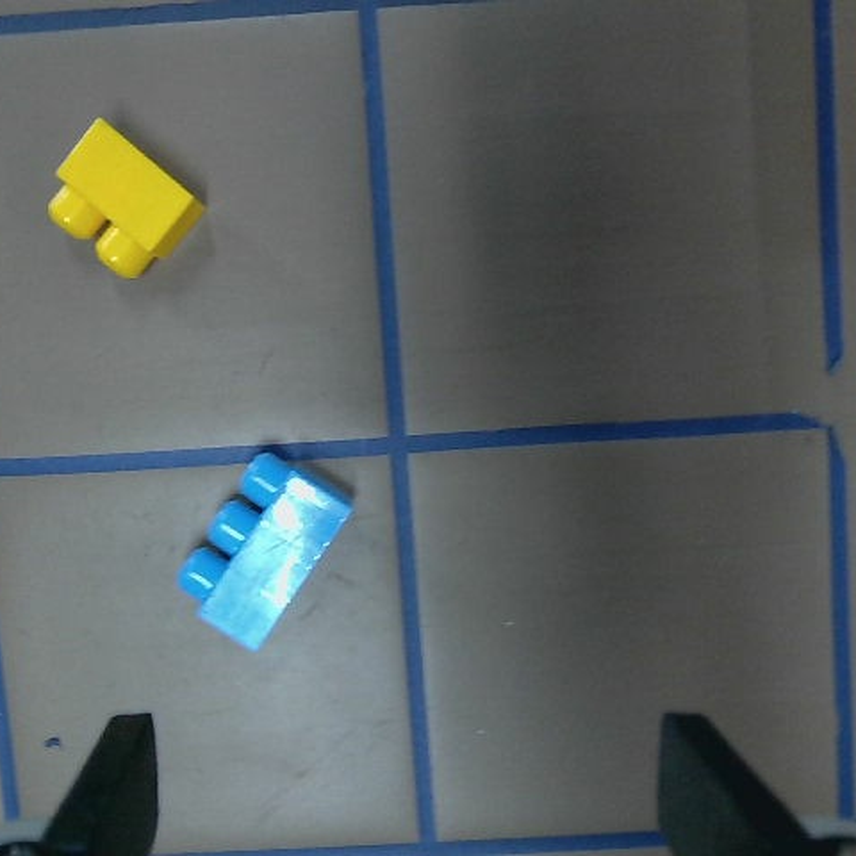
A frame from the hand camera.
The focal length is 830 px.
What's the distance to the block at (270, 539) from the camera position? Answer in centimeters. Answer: 43.5
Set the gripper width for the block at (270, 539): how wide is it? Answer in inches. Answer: 2.2
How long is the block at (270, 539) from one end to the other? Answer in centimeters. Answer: 9.5
